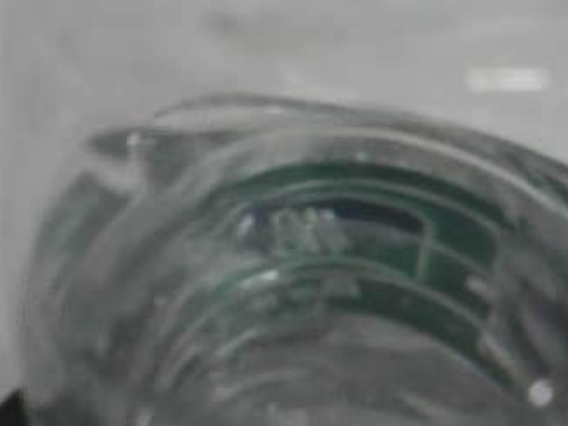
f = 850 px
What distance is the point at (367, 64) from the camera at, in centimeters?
About 28.8 cm from the camera.
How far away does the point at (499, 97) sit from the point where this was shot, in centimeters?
The point at (499, 97) sits about 27.9 cm away.
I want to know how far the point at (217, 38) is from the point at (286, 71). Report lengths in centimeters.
Looks like 3.4 cm.
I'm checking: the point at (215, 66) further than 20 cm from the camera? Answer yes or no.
yes
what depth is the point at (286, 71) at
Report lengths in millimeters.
Close to 282 mm.
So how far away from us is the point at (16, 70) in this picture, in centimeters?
Its depth is about 28.2 cm.
